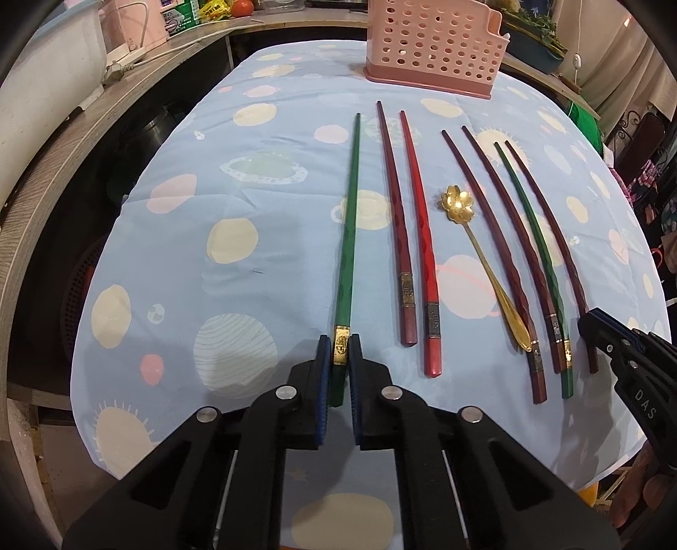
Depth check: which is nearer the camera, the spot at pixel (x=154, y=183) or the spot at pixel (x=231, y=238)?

the spot at pixel (x=231, y=238)

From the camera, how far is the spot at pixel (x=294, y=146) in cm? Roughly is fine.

19 cm

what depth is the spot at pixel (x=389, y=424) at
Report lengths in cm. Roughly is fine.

7 cm

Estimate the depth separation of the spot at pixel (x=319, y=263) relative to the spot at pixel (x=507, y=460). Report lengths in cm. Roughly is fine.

10 cm

